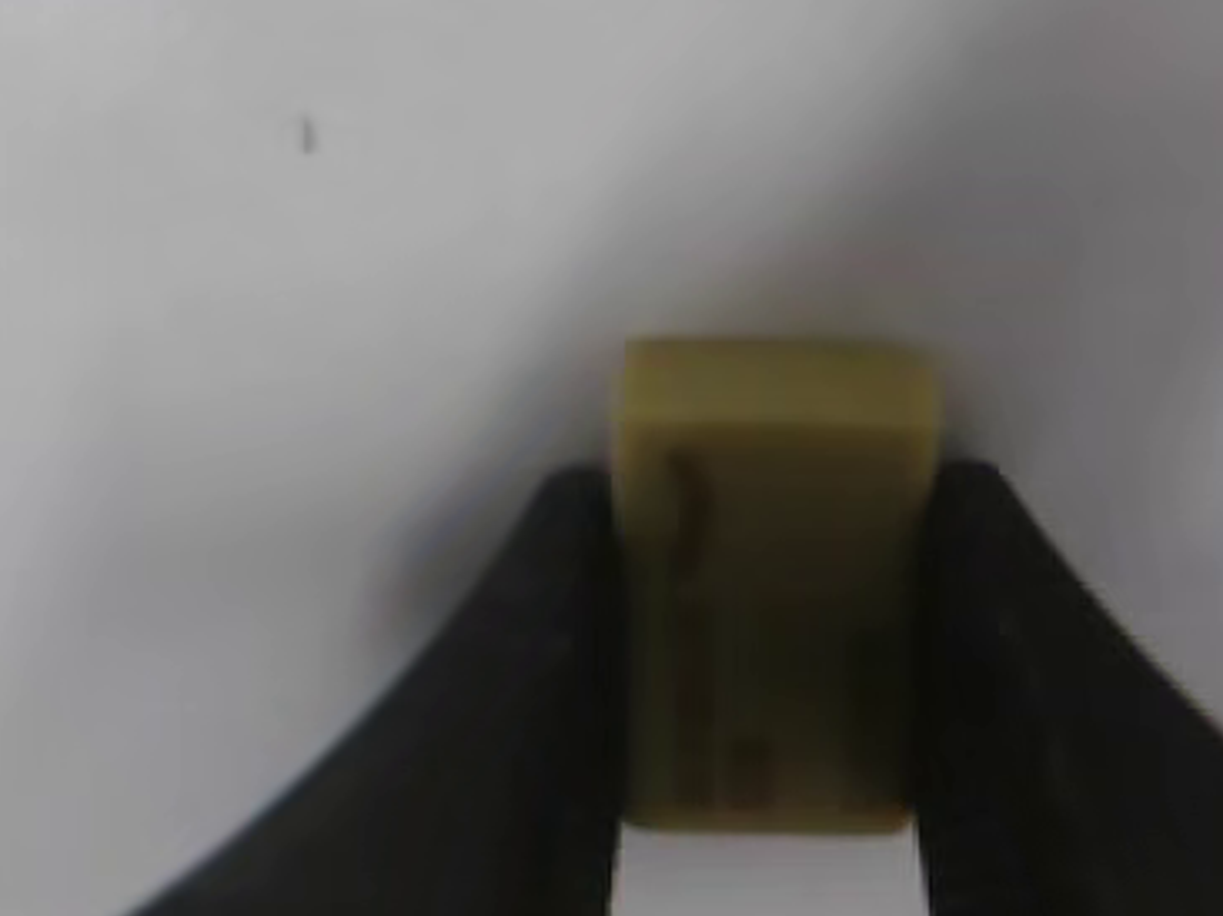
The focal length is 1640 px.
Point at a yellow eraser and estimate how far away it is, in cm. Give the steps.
Position in the image: (773, 463)
Edge pixels: (776, 342), (776, 830)
Size in pixels = 830 - 342 = 488 px
Real size ~ 3.4 cm
Distance = focal length * real size / size in pixels = 1640 * 3.4 / 488 = 11.4 cm
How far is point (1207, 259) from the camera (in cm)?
11.4
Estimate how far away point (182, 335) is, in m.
0.114
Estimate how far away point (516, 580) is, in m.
0.099
